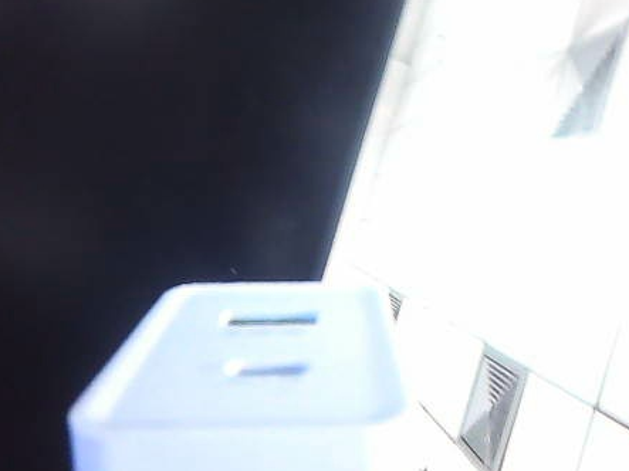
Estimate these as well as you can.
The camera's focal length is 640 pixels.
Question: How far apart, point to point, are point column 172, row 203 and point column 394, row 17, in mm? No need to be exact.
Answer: 159 mm

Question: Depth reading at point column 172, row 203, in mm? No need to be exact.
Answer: 350 mm

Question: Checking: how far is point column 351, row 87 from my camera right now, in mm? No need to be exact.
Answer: 353 mm

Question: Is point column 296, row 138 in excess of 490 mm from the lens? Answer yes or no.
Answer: No

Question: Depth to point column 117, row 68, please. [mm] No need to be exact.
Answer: 345 mm

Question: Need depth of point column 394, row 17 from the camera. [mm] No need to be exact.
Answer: 354 mm

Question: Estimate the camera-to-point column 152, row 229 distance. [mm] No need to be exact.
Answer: 350 mm

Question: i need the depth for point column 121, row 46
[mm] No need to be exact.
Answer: 345 mm

